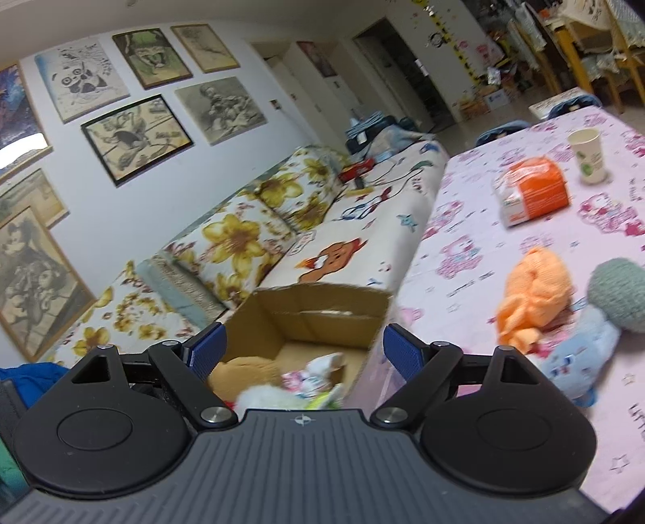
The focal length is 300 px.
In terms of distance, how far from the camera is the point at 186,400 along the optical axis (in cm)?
6.5

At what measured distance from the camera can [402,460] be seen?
0.045m

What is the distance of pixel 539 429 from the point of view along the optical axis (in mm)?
45

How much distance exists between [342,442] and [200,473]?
0.088ft

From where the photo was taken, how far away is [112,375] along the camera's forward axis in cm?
6.8

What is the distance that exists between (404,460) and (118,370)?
2.97 inches

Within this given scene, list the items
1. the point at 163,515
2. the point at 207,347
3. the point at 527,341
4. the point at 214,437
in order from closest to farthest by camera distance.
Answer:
the point at 163,515, the point at 214,437, the point at 207,347, the point at 527,341

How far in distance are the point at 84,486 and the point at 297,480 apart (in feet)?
0.124

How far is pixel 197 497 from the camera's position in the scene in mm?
36

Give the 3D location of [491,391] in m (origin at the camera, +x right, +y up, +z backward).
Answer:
(0.045, -0.030, -0.061)

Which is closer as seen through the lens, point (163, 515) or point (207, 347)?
point (163, 515)

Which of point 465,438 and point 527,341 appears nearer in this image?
point 465,438

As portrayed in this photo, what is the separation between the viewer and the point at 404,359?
4.39 inches

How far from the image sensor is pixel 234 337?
396 mm

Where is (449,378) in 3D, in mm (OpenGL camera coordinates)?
(42, -32, -79)

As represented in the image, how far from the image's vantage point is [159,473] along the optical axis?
40mm

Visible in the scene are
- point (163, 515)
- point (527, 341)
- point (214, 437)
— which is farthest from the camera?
point (527, 341)

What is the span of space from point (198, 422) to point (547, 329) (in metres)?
0.274

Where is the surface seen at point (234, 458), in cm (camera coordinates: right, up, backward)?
(-1.3, -3.4, -4.7)

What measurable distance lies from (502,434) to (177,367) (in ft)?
0.281

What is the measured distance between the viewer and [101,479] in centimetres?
3.5

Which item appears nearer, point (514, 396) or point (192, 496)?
point (192, 496)

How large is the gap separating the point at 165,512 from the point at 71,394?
0.043 m
